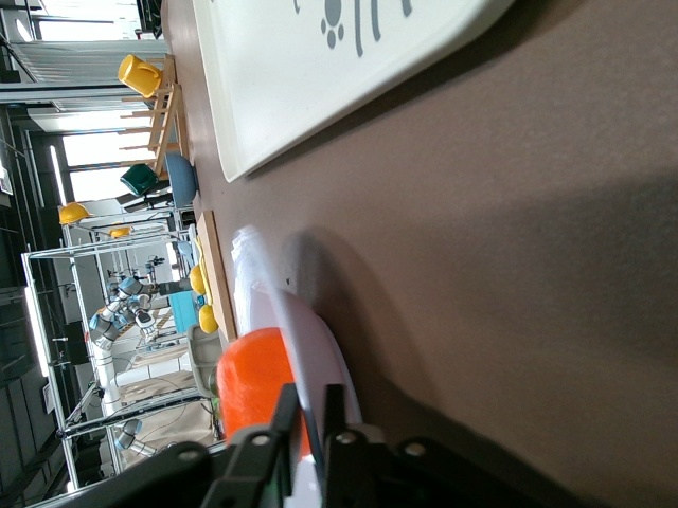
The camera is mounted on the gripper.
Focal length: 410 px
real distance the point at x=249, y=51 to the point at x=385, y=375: 21.9 centimeters
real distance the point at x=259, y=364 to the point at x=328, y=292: 5.0 centimeters
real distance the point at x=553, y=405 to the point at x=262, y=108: 23.2 centimeters
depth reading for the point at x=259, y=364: 19.7 centimeters
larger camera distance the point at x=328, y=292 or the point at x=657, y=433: the point at x=328, y=292
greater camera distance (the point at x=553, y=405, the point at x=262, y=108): the point at x=262, y=108
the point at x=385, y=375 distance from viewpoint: 16.6 centimeters
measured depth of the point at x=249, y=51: 26.3 centimeters
